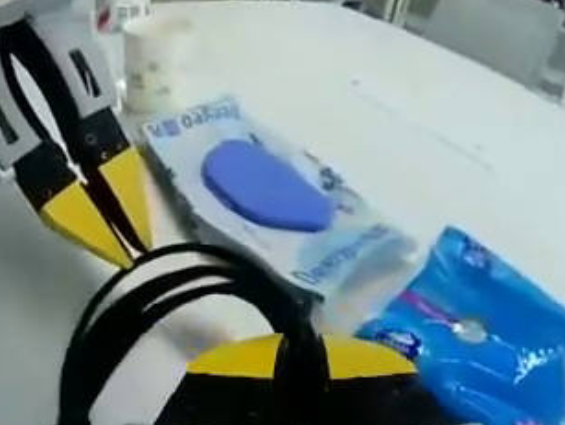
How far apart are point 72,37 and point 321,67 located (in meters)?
0.452

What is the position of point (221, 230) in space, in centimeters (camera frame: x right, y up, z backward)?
(-3.5, -1.1, -22.5)

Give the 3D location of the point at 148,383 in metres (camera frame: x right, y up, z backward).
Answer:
(-0.063, -0.083, -0.165)

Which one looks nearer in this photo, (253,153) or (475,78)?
(253,153)

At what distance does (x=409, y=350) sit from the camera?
17.3cm

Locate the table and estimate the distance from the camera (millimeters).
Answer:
[554,138], 545 millimeters

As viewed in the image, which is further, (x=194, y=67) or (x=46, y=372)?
(x=194, y=67)

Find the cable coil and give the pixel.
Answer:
(85, 341)

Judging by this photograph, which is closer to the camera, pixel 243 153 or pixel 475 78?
pixel 243 153

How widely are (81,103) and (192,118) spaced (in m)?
0.171

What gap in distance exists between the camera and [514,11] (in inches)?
40.34

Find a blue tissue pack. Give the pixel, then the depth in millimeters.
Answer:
(481, 341), 173 millimeters

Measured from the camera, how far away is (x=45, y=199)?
0.140m

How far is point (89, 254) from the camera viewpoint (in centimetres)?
21.4

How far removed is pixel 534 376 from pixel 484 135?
40.2cm

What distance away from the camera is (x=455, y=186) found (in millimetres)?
355

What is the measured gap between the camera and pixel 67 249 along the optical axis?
21.3 centimetres

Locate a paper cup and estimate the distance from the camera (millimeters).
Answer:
(153, 65), 310 millimeters

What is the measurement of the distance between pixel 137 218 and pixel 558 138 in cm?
68.6

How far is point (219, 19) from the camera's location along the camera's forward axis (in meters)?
0.675

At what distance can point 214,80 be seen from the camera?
1.447 ft
